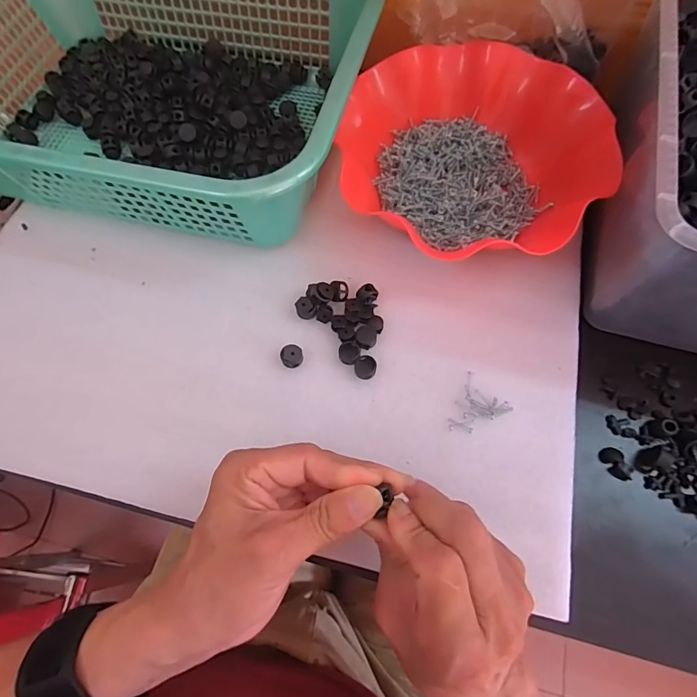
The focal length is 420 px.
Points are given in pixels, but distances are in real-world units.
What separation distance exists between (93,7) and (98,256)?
314mm

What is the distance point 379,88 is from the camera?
1.270ft

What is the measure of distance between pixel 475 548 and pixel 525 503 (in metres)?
0.12

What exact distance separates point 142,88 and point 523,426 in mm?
494

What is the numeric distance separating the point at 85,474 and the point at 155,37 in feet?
1.56

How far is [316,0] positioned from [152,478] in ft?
1.52

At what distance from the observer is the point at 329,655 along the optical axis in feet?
1.16

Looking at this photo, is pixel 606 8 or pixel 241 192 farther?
pixel 606 8

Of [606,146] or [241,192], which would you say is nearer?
[241,192]

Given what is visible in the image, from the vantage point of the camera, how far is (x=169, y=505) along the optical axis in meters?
0.30

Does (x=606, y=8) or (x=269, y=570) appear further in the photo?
(x=606, y=8)

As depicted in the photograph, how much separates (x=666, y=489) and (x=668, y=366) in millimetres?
96

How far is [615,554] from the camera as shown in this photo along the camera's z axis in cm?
28.3

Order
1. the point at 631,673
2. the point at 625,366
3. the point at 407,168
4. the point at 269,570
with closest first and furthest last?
the point at 269,570
the point at 625,366
the point at 407,168
the point at 631,673

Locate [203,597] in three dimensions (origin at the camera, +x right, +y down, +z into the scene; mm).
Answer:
(-68, 118, 198)

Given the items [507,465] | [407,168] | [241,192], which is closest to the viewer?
[241,192]

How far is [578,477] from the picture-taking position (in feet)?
0.98

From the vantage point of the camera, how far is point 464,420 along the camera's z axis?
311mm

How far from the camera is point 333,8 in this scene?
412 mm

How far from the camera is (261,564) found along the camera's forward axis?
196 millimetres

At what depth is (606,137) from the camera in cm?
32.8

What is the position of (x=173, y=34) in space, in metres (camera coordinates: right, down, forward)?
(-0.195, -0.349, 0.468)

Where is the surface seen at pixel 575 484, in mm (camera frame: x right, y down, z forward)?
(160, 96, 297)
